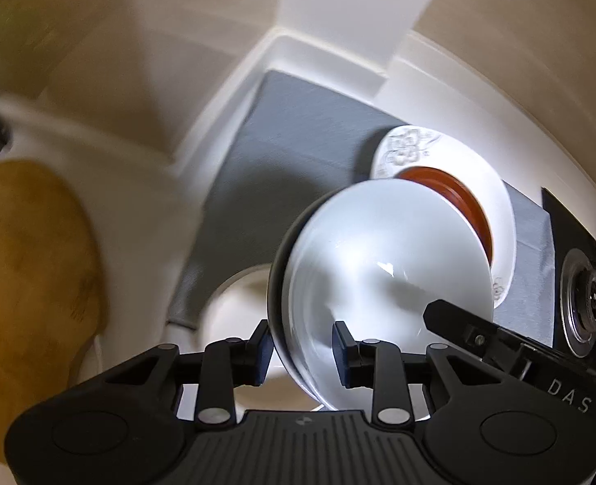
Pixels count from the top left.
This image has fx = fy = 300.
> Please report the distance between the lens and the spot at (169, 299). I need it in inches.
That's 10.2 inches.
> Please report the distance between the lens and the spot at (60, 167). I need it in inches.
That's 10.3 inches.
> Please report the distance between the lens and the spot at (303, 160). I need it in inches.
That's 12.4 inches.
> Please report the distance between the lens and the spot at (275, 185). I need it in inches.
That's 11.9 inches.
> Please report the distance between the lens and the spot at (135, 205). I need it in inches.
That's 10.6 inches.
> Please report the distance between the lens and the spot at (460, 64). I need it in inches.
That's 15.1 inches.
